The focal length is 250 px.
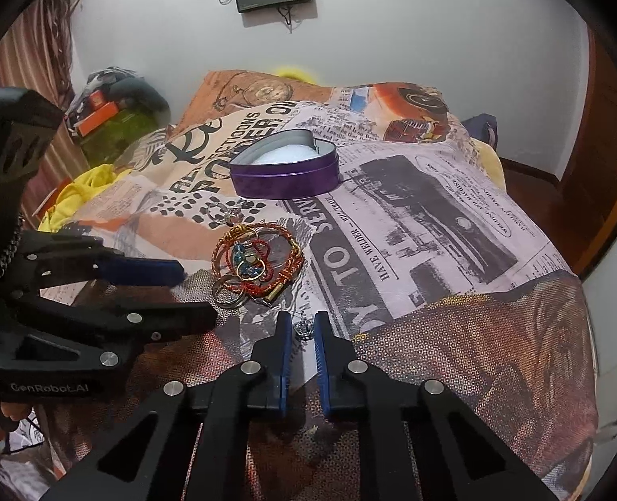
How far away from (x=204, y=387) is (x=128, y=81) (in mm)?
1854

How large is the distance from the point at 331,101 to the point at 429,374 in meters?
0.703

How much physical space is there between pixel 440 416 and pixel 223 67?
5.532 ft

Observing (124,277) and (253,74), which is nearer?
(124,277)

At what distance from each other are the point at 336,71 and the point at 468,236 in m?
1.386

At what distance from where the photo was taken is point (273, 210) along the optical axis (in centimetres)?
20.2

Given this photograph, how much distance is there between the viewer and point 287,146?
262 millimetres

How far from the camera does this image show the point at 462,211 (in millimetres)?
173

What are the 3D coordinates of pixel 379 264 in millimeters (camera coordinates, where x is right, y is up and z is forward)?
(42, -8, 141)

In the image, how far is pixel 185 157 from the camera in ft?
0.996

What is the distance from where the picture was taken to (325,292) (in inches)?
5.37

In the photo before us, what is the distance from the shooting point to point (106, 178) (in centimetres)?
52.6

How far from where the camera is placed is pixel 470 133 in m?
1.033

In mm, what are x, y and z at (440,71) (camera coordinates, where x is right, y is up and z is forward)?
(747, 1006, 968)

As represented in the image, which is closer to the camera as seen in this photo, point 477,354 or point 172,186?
point 477,354

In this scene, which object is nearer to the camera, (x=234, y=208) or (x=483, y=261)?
(x=483, y=261)

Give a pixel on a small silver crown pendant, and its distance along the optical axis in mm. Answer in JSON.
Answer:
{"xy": [303, 329], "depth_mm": 122}

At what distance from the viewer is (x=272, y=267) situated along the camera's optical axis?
0.156 m
